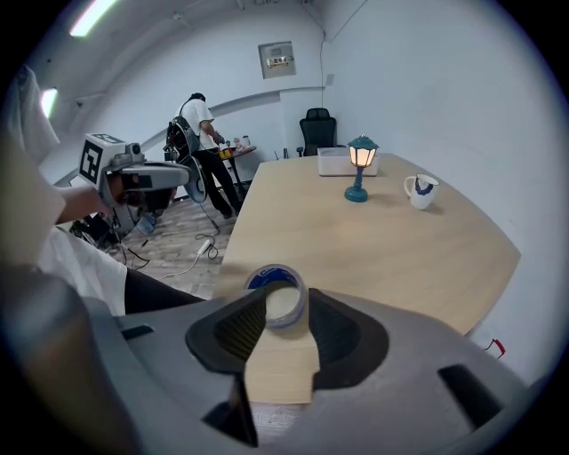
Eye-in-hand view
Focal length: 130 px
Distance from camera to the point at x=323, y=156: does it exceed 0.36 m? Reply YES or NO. YES
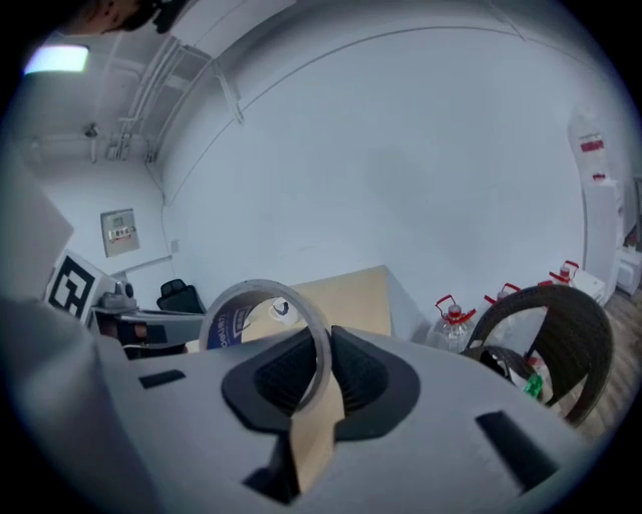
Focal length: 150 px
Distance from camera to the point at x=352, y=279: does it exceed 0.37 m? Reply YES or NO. YES
